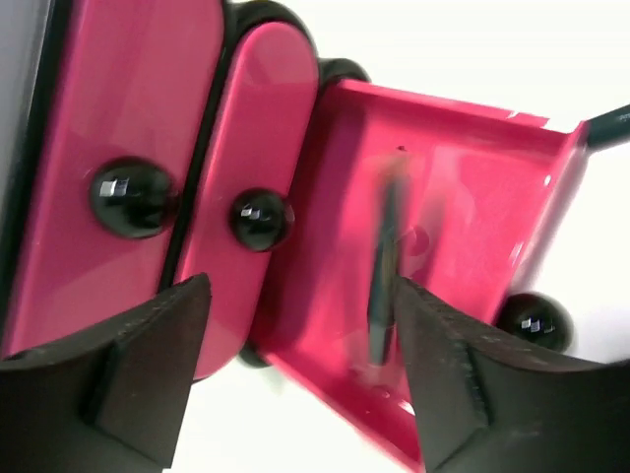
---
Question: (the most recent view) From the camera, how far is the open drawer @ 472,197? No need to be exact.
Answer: 202 millimetres

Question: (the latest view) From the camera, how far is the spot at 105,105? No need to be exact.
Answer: 130 millimetres

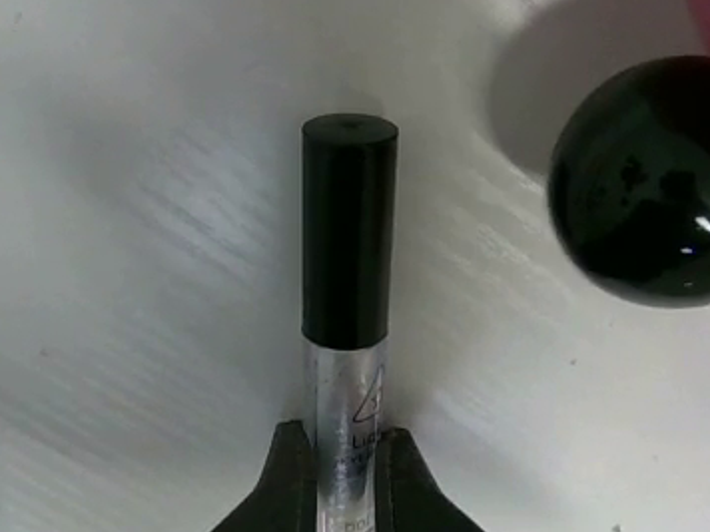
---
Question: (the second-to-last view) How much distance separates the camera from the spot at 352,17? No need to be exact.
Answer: 269 millimetres

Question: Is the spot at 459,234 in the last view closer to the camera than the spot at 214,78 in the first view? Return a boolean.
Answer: true

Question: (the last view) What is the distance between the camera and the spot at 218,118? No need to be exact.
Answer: 119 millimetres

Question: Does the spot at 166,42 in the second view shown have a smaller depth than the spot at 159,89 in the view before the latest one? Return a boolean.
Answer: true

